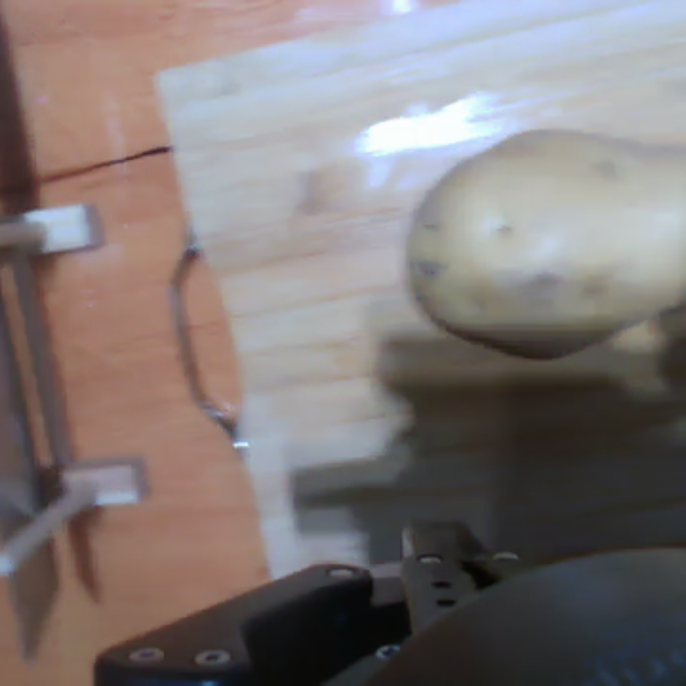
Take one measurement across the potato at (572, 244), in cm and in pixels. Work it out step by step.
True span: about 8.3 cm
Endpoints: (526, 132), (611, 337)
Span in the image = sqrt((611 - 526)^2 + (337 - 132)^2) = 222 px
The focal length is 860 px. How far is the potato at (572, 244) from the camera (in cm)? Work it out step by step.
Depth = focal length * true span / span in the image = 860 * 8.3 / 222 = 32.2 cm
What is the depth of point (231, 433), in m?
0.410
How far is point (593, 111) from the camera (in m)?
0.356
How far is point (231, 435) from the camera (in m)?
0.410
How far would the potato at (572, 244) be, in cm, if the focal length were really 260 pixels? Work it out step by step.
Depth = focal length * true span / span in the image = 260 * 8.3 / 222 = 9.7 cm
